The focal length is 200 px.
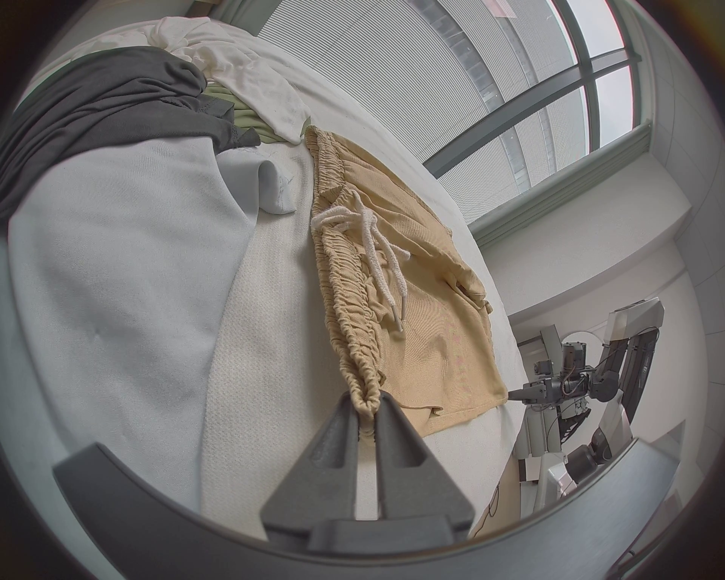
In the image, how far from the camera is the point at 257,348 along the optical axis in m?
0.097

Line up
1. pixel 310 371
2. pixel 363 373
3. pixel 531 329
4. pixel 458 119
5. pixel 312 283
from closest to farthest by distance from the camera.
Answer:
pixel 363 373 < pixel 310 371 < pixel 312 283 < pixel 458 119 < pixel 531 329

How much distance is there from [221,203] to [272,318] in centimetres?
7.6

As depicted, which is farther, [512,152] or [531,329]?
[531,329]

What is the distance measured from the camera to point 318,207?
164mm

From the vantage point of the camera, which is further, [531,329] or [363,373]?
[531,329]

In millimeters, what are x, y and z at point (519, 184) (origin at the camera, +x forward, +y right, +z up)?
(1277, 1366, 917)

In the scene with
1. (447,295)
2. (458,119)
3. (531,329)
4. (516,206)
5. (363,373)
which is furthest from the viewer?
(531,329)

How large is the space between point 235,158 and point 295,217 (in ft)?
0.221

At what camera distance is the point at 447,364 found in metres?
0.214

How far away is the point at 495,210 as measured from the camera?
1.468 m

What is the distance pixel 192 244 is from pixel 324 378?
4.24 inches

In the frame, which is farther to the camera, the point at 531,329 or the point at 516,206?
the point at 531,329

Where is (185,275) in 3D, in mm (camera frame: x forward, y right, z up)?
(74, -84, 7)

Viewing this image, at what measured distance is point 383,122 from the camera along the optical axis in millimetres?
940

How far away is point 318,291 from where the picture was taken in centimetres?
14.3

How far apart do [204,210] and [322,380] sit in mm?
122

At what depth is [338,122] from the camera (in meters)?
0.330

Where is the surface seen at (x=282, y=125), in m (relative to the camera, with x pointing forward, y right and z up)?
(0.178, -0.093, 0.194)

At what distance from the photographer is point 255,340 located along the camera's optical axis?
9.8cm

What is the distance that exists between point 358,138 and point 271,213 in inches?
13.92

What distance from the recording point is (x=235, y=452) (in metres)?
0.065

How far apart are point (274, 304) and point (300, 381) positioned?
0.049 meters
